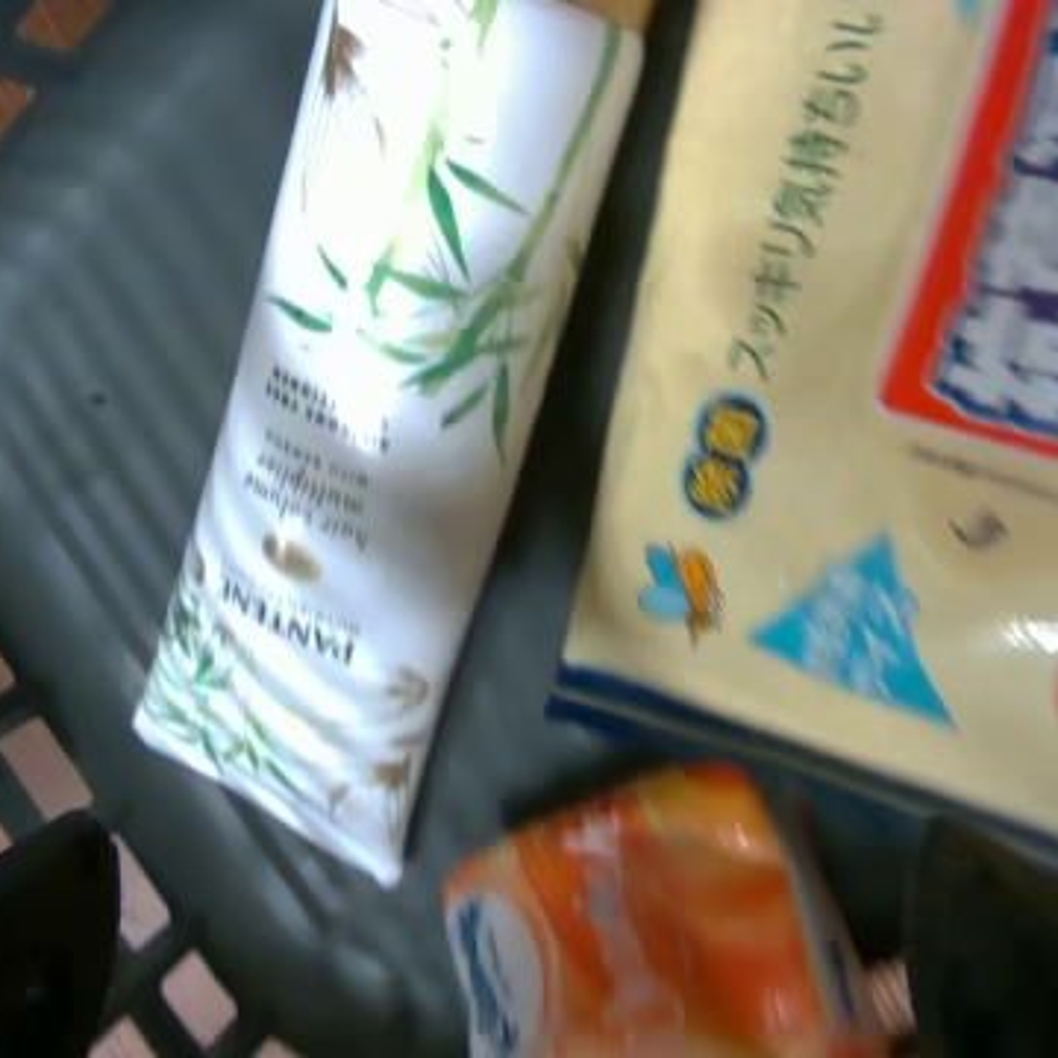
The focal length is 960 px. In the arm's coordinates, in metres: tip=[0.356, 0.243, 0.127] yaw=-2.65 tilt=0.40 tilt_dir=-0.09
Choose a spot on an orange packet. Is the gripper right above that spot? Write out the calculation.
Orange packet: pixel (650, 941)
Spot straight below the gripper: (657, 605)
Offset right in the picture ≈ 0.005 m
Offset up in the picture ≈ -0.060 m
Picture right, in the arm's axes = (cos(yaw), sin(yaw)) = (cos(-2.65), sin(-2.65)) = (-0.882, -0.472)
Picture up, in the arm's axes = (-sin(yaw), cos(yaw)) = (0.472, -0.882)
Move = offset right × picture right + offset up × picture up = 0.005 × (-0.882, -0.472) + (-0.060) × (0.472, -0.882) = (-0.033, 0.051) m
Goal = tip + move = (0.356, 0.243) + (-0.033, 0.051) = (0.323, 0.294) m
Length of the move = √((-0.033)² + 0.051²) = 0.061 m
Lined up (within 0.02 m)? 0.061 ≥ 0.02, so no
